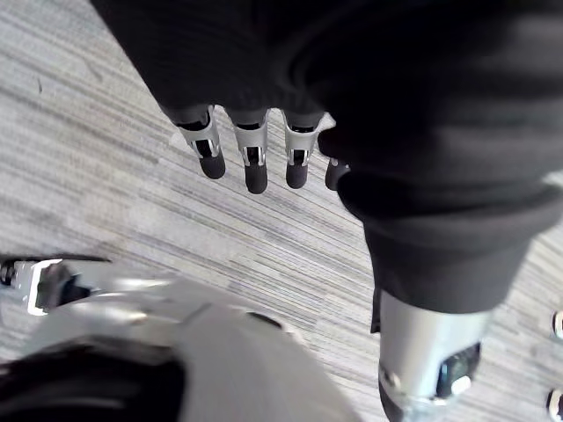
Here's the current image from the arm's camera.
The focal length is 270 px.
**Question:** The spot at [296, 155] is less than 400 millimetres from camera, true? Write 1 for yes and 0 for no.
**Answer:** 1

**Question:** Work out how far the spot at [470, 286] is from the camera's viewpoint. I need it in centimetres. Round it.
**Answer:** 6 centimetres.

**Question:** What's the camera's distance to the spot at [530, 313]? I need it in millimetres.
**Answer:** 855 millimetres.

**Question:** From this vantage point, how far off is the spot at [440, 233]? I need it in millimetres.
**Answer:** 57 millimetres.

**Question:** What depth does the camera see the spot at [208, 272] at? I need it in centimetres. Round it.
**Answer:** 55 centimetres.

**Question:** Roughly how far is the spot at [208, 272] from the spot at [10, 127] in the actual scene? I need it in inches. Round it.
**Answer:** 17 inches.

